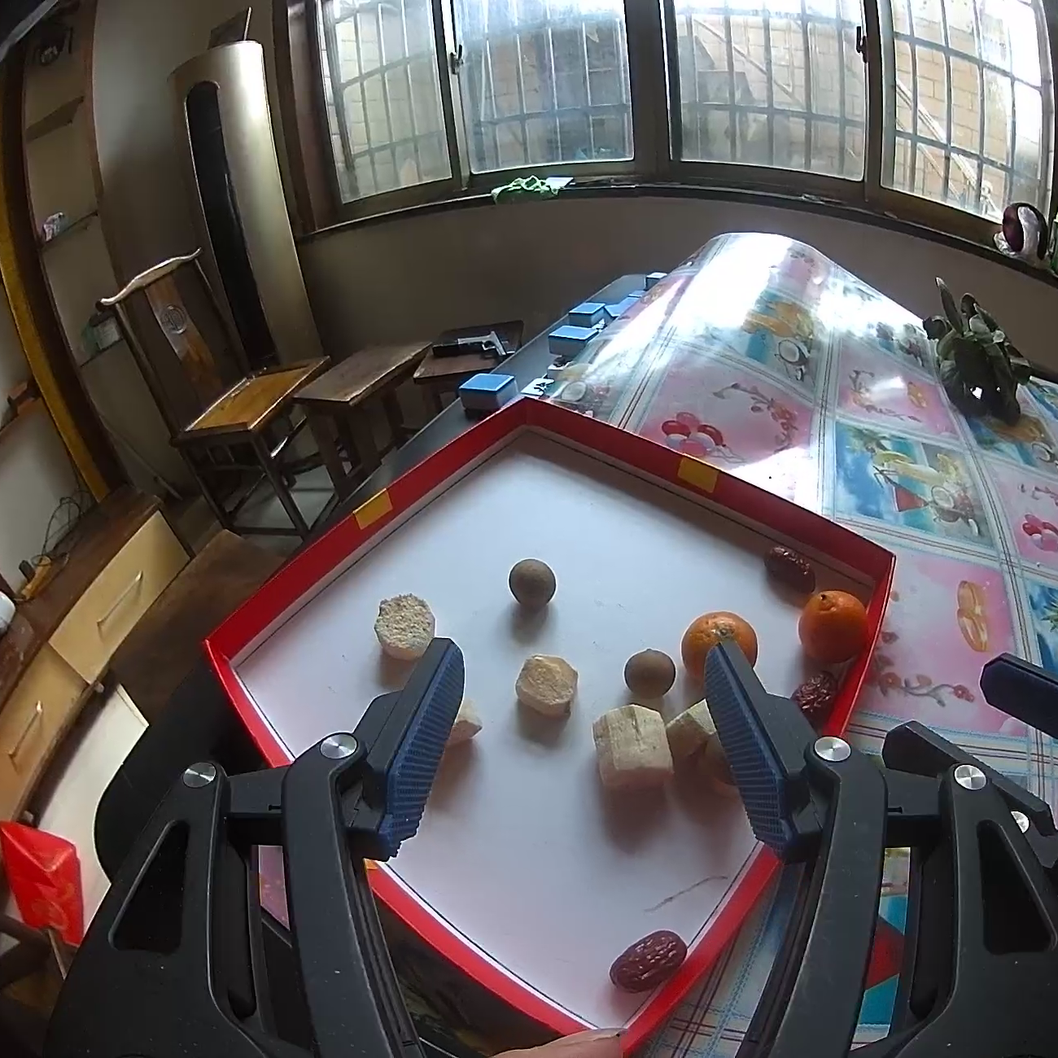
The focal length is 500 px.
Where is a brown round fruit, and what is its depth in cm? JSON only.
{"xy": [649, 674], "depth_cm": 19.9}
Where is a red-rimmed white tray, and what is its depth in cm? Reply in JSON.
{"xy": [531, 876], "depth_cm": 15.6}
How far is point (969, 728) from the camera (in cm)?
18.0
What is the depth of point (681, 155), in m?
1.140
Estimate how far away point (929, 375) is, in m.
0.449
